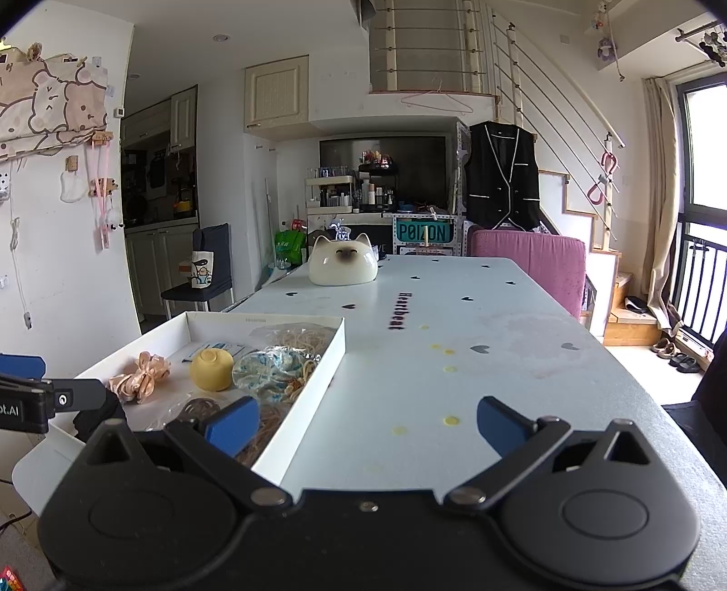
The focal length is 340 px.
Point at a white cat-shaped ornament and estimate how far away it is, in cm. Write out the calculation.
Pixel: (339, 261)
Opposite edges: (308, 262), (376, 258)
Size in the image = sqrt((376 - 308)^2 + (262 - 258)^2) = 68 px
Actual size: about 16.9 cm
Depth = focal length * actual size / size in the image = 340 * 16.9 / 68 = 84.5 cm
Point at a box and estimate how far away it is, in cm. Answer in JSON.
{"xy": [177, 337], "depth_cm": 46.9}
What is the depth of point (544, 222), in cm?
186.6
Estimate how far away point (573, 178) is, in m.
1.755
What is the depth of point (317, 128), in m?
2.080
